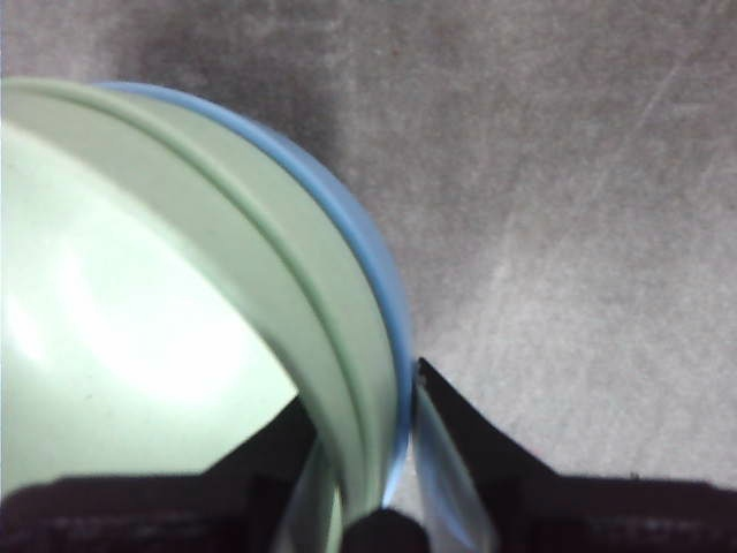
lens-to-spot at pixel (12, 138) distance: 8cm.
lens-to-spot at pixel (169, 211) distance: 8cm.
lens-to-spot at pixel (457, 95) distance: 16cm.
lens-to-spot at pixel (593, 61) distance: 15cm.
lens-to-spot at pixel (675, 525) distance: 5cm.
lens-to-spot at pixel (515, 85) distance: 16cm.
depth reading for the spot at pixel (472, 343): 18cm.
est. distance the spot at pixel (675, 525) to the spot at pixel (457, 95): 13cm.
